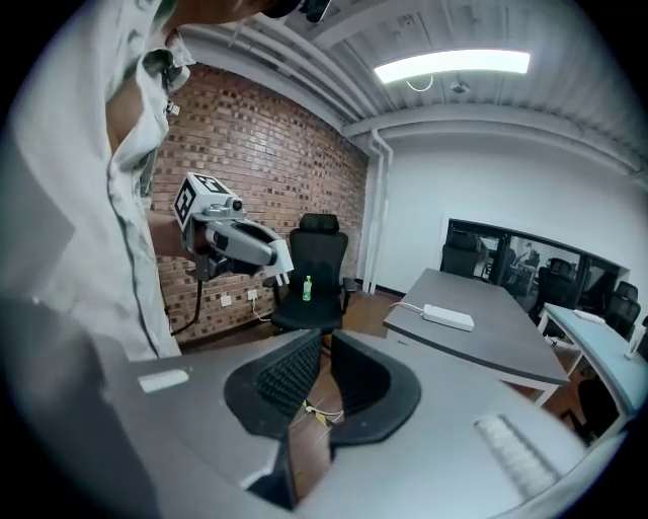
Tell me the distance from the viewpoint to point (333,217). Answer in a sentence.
Point (333,217) appears at a camera distance of 1.2 meters.
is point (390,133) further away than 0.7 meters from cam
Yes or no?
yes
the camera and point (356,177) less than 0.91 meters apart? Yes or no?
no
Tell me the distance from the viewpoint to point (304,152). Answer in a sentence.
The camera is separated from point (304,152) by 1.4 meters.
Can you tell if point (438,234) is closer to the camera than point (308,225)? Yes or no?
no
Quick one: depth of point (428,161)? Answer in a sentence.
Point (428,161) sits 1.7 meters from the camera.
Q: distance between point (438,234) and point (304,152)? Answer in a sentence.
The direct distance between point (438,234) and point (304,152) works out to 1.9 meters.
